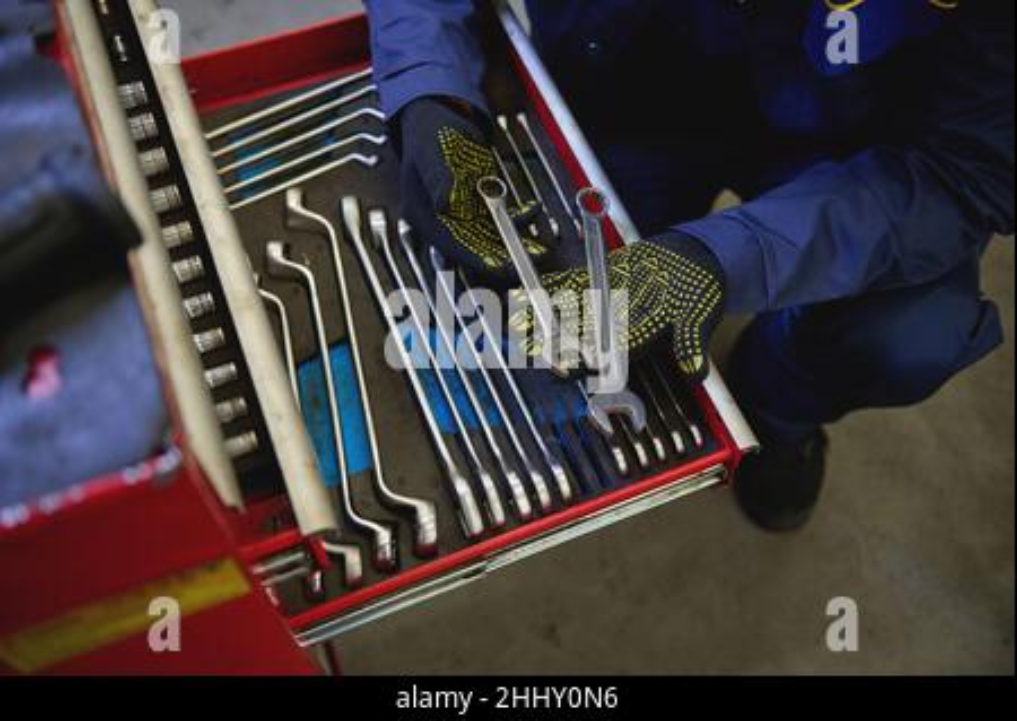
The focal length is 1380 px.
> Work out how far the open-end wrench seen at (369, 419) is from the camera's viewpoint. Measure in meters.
1.023 m
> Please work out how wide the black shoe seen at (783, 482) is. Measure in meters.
0.121 m
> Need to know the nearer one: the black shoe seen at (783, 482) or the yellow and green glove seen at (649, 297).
the yellow and green glove
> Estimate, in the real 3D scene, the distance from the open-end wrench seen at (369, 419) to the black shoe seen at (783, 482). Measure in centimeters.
60.4 cm
